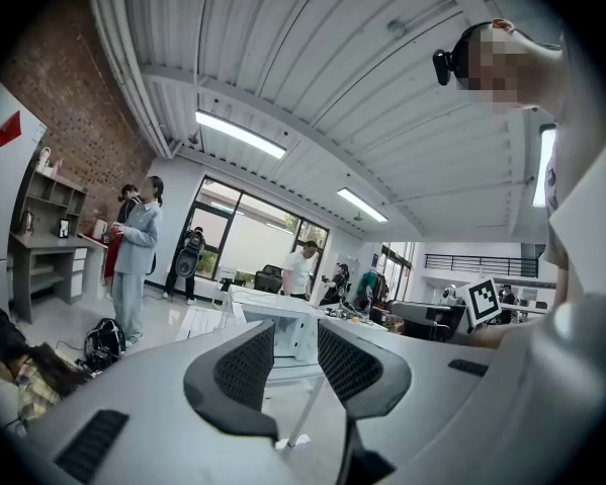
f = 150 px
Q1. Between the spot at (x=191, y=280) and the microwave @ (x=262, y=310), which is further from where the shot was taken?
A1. spot at (x=191, y=280)

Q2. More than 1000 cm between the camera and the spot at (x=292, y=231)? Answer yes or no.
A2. no

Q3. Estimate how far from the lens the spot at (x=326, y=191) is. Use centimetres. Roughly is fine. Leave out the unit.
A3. 312

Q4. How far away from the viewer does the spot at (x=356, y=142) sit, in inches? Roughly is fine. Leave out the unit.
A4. 67

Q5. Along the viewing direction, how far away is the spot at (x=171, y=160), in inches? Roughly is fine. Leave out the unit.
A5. 94

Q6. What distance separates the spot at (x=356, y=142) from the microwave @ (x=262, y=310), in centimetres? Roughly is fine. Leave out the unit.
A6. 208

